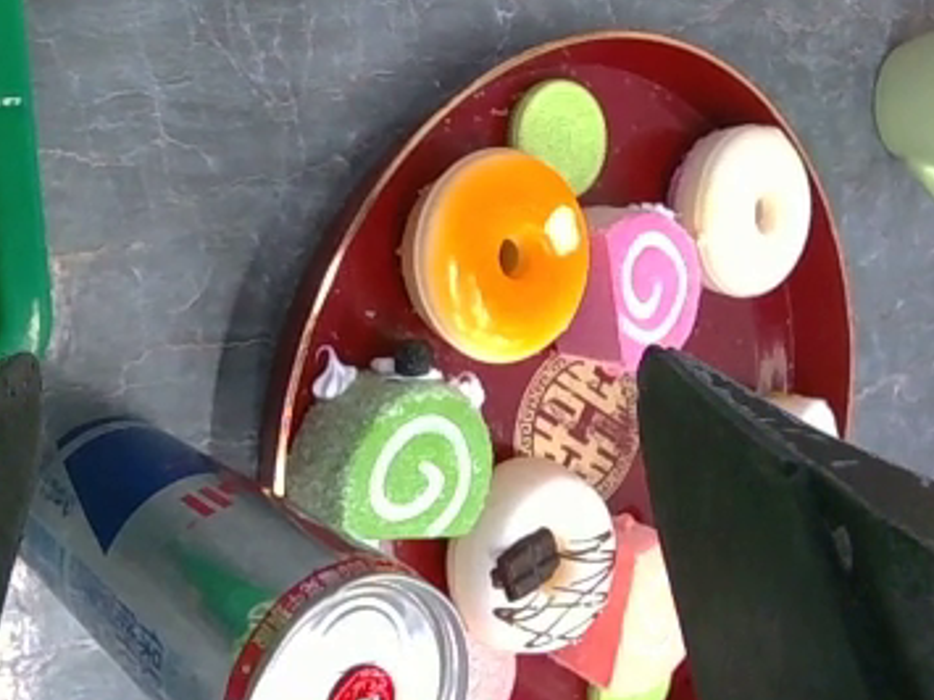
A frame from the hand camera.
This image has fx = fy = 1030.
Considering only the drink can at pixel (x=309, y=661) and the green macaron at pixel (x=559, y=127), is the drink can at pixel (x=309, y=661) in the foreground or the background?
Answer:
The foreground
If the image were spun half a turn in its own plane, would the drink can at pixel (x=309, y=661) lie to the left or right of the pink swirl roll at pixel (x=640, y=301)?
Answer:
Right
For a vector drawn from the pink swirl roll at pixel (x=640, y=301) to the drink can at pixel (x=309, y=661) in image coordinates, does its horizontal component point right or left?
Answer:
Left
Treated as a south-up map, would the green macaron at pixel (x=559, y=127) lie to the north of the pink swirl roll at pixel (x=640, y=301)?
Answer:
No
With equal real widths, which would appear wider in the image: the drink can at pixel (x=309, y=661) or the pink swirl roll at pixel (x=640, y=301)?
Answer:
The drink can
